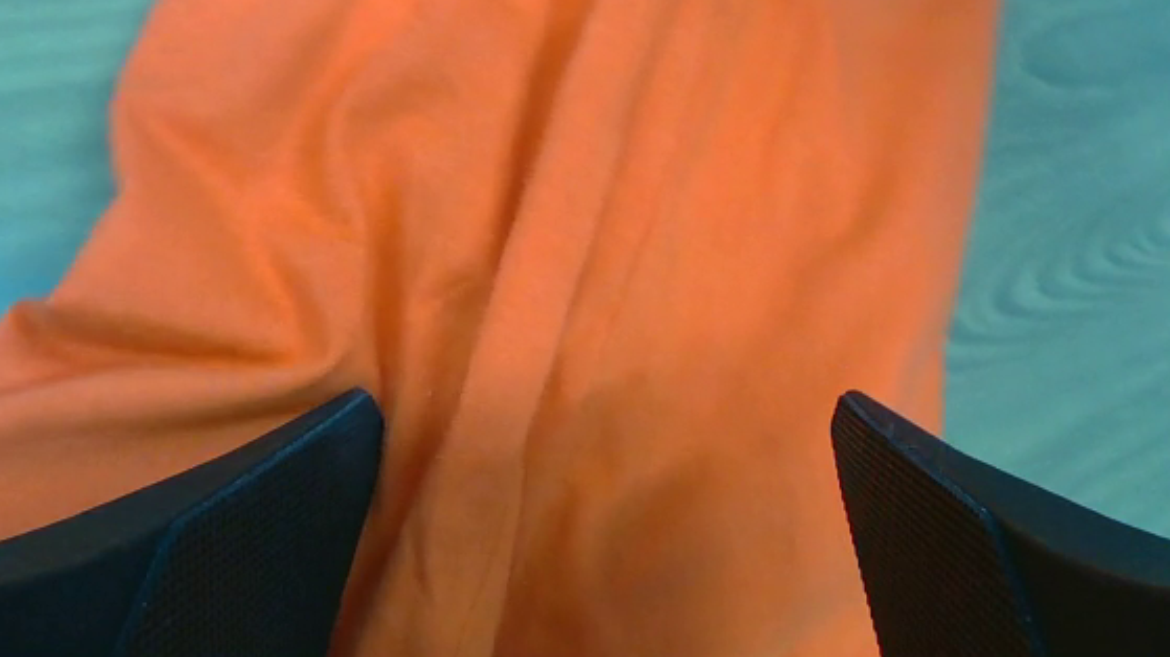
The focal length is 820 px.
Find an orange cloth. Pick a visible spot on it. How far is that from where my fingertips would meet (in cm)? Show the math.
Where the fingertips would meet: pixel (598, 414), depth ~ 14.9 cm
Orange cloth: pixel (551, 122), depth ~ 17.6 cm
Ahead = object depth - fingertip depth = 17.6 - 14.9 = 2.7 cm
Right of the fingertips ~ -1.1 cm
Down from the fingertips ~ -5.9 cm
Distance = sqrt(ahead**2 + right**2 + down**2) = sqrt(2.7**2 + (-1.1)**2 + (-5.9)**2) = 6.6 cm
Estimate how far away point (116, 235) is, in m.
0.135
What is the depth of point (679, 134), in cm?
19.3
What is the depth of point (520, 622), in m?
0.158
